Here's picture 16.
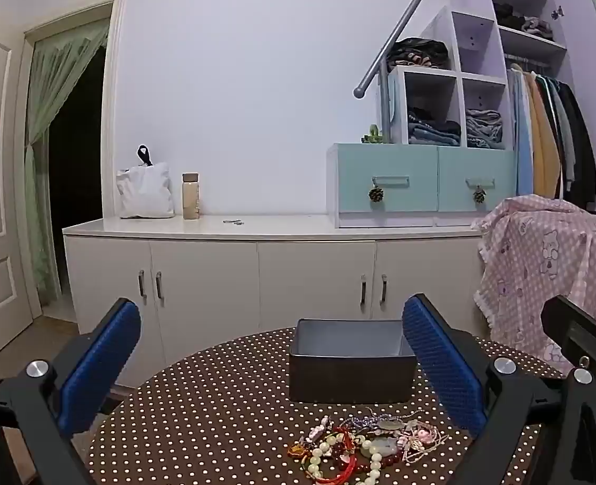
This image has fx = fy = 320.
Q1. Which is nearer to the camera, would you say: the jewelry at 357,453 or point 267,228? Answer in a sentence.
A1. Between the jewelry at 357,453 and point 267,228, the one that comes first in depth is the jewelry at 357,453.

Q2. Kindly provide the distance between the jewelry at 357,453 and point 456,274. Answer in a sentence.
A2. The vector from the jewelry at 357,453 to point 456,274 has a length of 0.904 metres.

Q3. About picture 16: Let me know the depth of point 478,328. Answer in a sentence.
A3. The distance from the camera to point 478,328 is 1.061 metres.

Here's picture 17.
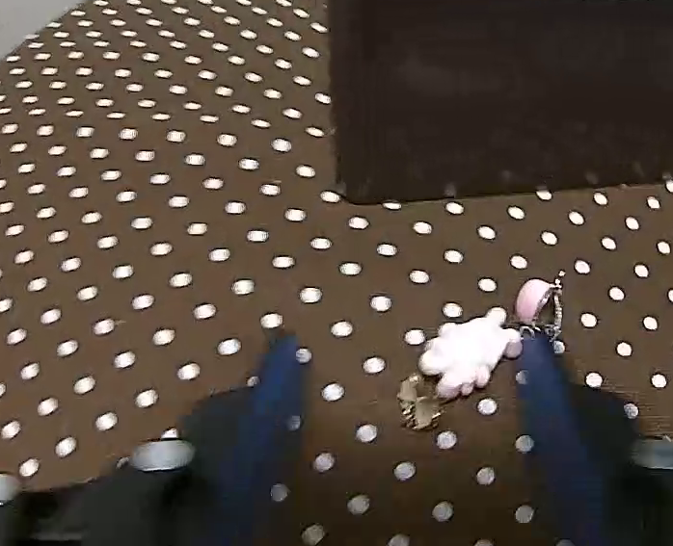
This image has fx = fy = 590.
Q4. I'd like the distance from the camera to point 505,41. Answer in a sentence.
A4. Point 505,41 sits 0.115 metres from the camera.

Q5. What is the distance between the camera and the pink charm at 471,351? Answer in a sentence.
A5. The pink charm at 471,351 has a depth from the camera of 0.124 metres.

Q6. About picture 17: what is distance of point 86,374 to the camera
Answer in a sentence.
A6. The z-distance from the camera to point 86,374 is 0.134 metres.

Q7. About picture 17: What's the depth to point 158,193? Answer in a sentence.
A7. From the look of it, point 158,193 is 0.164 metres from the camera.

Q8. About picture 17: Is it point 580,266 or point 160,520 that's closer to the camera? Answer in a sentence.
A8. Between point 580,266 and point 160,520, the one closer to the camera is point 160,520.

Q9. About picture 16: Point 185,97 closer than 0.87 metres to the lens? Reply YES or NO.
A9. NO

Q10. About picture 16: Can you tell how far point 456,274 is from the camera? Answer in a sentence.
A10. Seen from the camera, point 456,274 lies at a depth of 1.018 metres.

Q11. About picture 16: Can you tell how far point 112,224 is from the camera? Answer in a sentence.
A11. The range from the camera to point 112,224 is 1.147 metres.

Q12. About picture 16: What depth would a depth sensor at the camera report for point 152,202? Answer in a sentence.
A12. The depth of point 152,202 is 1.312 metres.

